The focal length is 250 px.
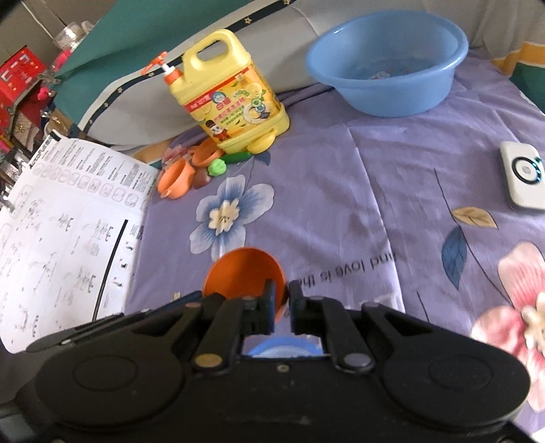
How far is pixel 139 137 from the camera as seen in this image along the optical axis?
1.893 ft

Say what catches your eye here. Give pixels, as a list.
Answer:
- printed sheet [61, 232]

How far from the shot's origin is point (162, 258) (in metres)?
0.448

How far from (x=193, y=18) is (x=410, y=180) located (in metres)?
0.521

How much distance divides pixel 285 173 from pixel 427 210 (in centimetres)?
22.4

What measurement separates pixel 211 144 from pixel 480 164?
52.9 centimetres

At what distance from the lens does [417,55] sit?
365 mm

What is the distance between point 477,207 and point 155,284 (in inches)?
20.14

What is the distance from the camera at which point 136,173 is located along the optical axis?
657mm

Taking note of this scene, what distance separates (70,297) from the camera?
402mm

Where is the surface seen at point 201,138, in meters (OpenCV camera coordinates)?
(-0.197, -0.208, 0.568)

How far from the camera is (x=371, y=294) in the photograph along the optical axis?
9.37 inches

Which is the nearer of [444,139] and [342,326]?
[342,326]

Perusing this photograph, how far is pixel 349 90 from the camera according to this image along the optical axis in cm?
31.4

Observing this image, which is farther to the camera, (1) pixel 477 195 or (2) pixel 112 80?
(2) pixel 112 80

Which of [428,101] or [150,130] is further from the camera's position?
[150,130]

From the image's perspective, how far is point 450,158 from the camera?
0.260 metres

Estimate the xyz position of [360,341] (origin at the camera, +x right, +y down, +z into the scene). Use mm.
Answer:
(22, 33, 64)
